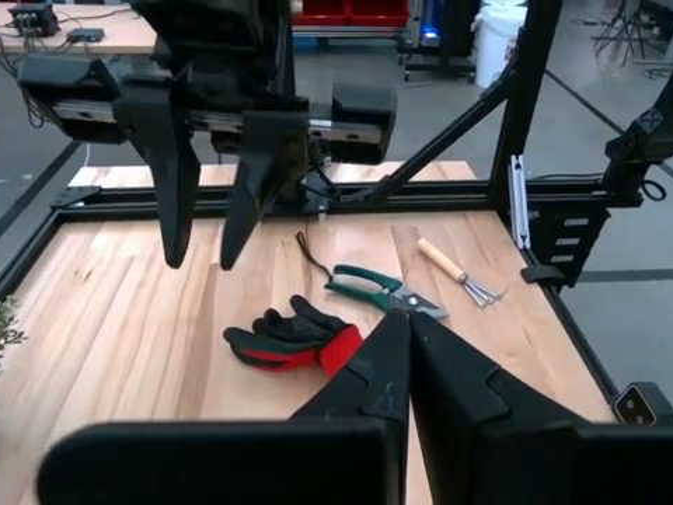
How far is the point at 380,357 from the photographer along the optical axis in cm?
7.9

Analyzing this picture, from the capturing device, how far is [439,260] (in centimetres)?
66.9

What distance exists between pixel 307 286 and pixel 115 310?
0.815ft

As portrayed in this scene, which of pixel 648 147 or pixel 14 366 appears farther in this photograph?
pixel 648 147

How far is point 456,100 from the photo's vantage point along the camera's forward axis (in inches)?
143.94

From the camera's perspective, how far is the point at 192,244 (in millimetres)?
713

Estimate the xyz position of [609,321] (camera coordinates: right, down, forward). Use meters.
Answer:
(1.083, 0.276, 1.719)

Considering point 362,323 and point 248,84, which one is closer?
point 248,84

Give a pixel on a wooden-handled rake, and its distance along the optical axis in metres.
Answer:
(457,270), 0.651 metres

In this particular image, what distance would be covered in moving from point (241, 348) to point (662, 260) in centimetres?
225.8

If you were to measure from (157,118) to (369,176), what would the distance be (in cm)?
67.3

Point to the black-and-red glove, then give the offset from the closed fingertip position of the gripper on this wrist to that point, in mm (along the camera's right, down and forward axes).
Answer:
(296, 342), offset (-61, 79, 394)

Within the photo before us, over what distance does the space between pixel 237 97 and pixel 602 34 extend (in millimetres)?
6016

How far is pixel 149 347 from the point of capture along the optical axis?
55.6 cm

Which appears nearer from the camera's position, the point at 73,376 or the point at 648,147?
the point at 73,376

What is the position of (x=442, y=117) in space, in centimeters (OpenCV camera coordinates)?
(79.6, -101.4, 336.2)

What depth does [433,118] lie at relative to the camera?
11.018 feet

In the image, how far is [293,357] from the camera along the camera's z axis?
492mm

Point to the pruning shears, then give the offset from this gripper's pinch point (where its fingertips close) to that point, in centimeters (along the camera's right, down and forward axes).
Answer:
(379,288), offset (4.3, 3.0, 52.3)

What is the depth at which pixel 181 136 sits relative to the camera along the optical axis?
0.24 m
